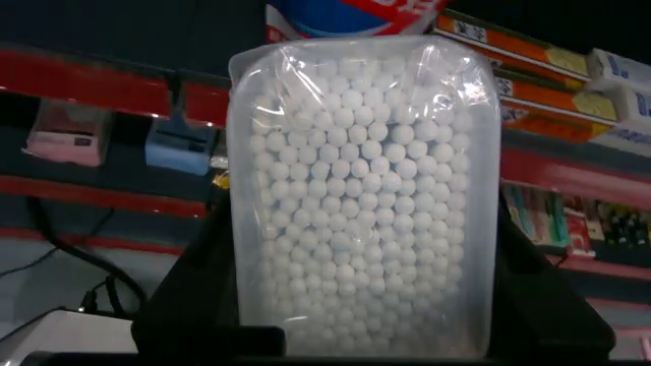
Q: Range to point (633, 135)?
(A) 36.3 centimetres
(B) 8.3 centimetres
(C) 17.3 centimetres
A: (A)
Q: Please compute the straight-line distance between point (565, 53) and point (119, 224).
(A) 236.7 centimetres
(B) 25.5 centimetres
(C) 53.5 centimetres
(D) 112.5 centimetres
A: (D)
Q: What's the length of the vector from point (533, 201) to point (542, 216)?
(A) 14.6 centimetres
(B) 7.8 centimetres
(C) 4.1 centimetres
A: (C)
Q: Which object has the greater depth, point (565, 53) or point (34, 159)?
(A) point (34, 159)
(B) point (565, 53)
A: (A)
